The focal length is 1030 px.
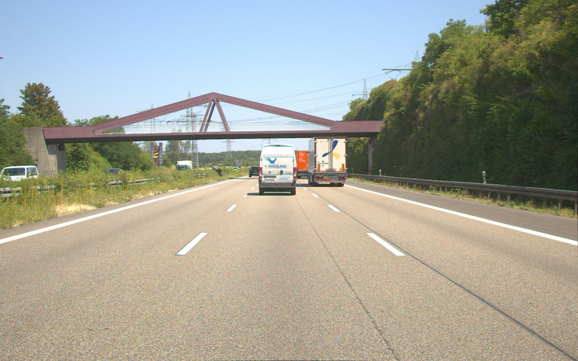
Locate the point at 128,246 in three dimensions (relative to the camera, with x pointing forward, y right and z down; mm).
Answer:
(19308, -2959, 1292)

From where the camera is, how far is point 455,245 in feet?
64.9

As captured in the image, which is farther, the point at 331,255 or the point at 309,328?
the point at 331,255

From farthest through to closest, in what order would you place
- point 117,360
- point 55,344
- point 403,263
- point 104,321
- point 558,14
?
point 558,14 > point 403,263 > point 104,321 > point 55,344 > point 117,360

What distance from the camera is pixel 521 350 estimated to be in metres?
8.54

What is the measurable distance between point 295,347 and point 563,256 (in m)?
10.2

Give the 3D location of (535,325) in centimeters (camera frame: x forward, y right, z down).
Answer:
(998, 240, 143)

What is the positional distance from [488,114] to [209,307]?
54327 mm

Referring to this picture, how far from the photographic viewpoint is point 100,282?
43.9 ft

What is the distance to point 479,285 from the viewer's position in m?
13.3

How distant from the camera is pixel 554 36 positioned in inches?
1854

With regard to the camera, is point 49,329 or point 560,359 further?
point 49,329

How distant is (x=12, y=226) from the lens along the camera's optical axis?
24605 millimetres

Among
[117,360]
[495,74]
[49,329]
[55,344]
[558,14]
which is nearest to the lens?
[117,360]

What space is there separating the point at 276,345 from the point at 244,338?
1.48 feet

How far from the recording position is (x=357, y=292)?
12.4 metres

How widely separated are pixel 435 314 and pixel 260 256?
272 inches

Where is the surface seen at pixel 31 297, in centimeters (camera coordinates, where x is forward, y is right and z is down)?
(1167, -289, 136)

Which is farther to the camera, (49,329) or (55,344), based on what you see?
(49,329)

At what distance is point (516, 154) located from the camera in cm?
5430

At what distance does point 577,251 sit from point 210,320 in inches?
408

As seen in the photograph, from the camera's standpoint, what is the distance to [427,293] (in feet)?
40.9

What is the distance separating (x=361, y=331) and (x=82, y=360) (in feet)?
8.98
